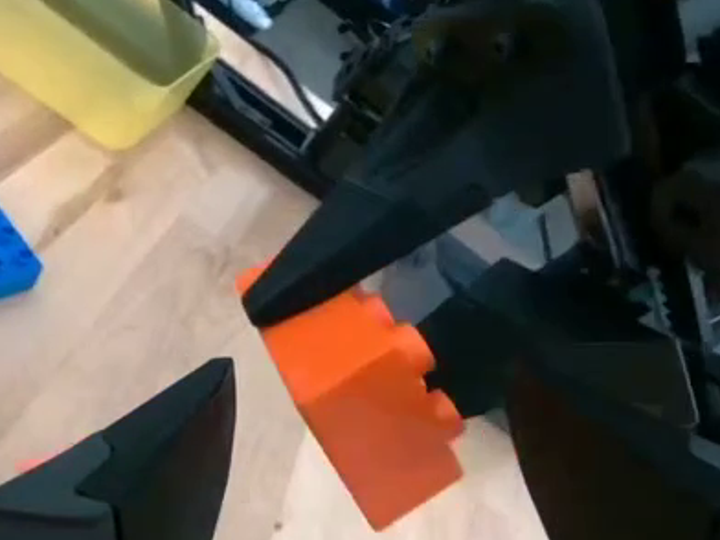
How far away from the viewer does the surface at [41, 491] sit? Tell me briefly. Roughly 5.7 centimetres.
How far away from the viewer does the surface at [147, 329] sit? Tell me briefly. Roughly 33.0 centimetres.
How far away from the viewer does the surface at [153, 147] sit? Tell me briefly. Roughly 43.5 centimetres.
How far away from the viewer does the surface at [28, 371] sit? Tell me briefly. Roughly 27.0 centimetres.
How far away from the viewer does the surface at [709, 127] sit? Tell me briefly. Roughly 12.4 centimetres.
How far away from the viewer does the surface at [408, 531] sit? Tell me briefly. Roughly 36.0 centimetres.
